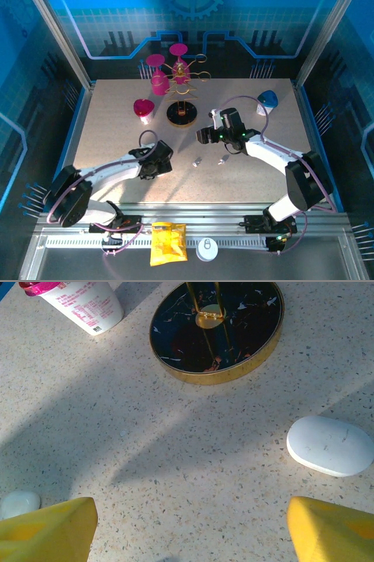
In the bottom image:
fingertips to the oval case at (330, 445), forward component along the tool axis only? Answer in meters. Around 0.079 meters forward.
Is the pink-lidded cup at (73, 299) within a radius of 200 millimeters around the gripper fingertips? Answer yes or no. no
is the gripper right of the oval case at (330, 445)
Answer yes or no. no
